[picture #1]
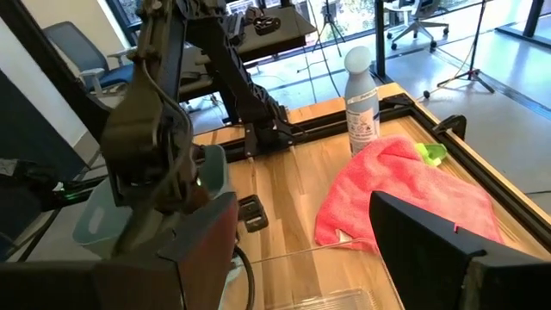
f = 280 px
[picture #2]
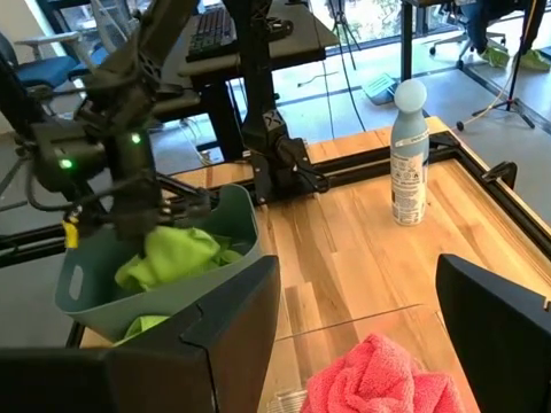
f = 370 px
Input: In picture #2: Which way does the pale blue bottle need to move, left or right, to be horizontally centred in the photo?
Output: Left
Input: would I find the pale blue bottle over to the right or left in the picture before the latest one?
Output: Right
